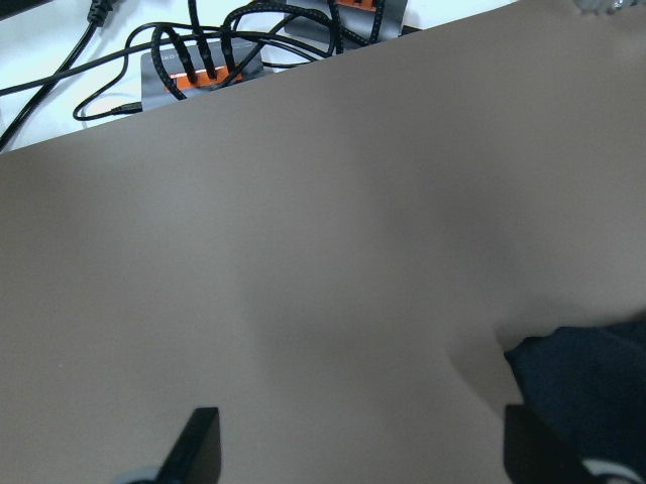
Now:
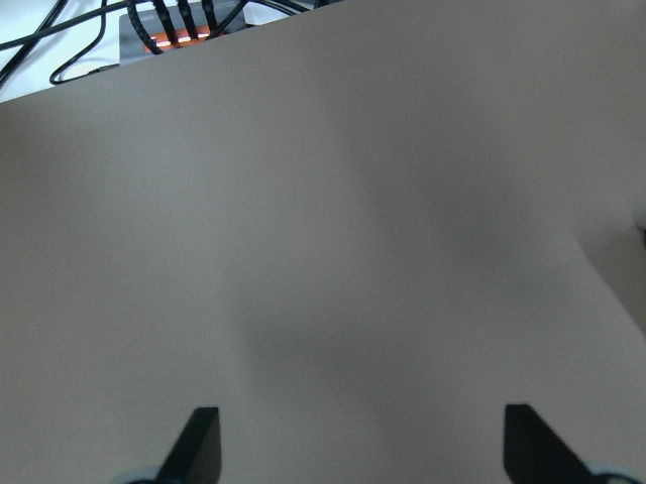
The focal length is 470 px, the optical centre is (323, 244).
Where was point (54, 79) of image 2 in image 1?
[77, 114]
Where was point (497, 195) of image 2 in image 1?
[503, 243]
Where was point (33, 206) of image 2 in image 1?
[60, 246]
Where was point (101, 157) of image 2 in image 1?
[125, 199]
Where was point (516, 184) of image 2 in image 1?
[522, 232]
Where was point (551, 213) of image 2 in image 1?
[555, 261]
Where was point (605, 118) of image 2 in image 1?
[608, 168]
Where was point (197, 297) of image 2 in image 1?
[215, 339]
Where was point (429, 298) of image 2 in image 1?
[437, 344]
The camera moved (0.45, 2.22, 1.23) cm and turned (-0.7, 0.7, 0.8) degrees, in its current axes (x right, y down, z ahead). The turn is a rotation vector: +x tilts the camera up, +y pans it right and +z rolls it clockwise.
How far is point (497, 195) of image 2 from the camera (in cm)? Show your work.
Match in image 1: (503, 243)
Lens distortion: small
Without the rotation = (503, 243) rotated by (0.7, -0.7, -0.8) degrees = (496, 235)
Disparity in y = 235 - 195 = 40 px
Pixels from centre = 235 - 244 = -9 px
Depth = (focal length · move down - pixels from centre · move ahead) / disparity = (470 · 2.22 - (-9) · 1.23) / 40 = (1043.4 - (-11.07)) / 40 = 1054.47 / 40 = 26.4 cm
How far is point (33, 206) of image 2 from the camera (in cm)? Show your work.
Match in image 1: (60, 246)
Lens distortion: small
Without the rotation = (60, 246) rotated by (0.7, -0.7, -0.8) degrees = (52, 244)
Disparity in y = 244 - 206 = 38 px
Pixels from centre = 244 - 244 = 0 px
Depth = (focal length · move down - pixels from centre · move ahead) / disparity = (470 · 2.22 - 0 · 1.23) / 38 = (1043.4 - 0) / 38 = 1043.4 / 38 = 27.5 cm
